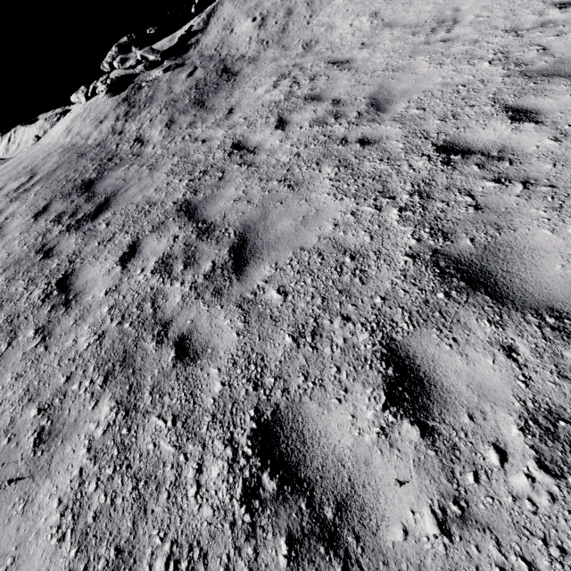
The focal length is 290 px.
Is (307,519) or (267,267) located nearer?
(307,519)

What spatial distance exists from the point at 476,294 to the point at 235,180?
163 inches

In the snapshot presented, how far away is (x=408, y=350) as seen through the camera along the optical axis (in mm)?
2227

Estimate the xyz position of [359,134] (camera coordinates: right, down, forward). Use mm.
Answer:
(1248, -2564, 4840)

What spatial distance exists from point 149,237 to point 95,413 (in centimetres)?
274

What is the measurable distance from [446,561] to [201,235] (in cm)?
401

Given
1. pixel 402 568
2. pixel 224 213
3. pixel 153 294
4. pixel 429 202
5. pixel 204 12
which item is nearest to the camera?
pixel 402 568

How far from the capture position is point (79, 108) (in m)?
12.8

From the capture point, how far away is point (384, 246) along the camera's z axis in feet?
9.91

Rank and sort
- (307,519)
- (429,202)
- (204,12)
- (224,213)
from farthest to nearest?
(204,12) → (224,213) → (429,202) → (307,519)

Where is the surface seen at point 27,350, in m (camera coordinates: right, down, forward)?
(-3.12, 0.78, 3.45)

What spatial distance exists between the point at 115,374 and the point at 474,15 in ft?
33.3

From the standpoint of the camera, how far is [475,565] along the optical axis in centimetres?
142

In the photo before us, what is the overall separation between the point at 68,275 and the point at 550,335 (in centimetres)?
576

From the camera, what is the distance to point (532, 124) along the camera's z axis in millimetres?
3615

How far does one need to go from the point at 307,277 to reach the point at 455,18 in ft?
27.7

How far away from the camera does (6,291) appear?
4.57m

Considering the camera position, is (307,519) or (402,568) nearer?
(402,568)

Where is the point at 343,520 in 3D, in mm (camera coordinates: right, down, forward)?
(335, 1367, 1660)

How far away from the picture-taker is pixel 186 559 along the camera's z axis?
1.73 meters

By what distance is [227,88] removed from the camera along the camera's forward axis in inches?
354

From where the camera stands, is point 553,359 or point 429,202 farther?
point 429,202

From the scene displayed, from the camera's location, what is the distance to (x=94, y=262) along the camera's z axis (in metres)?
4.45
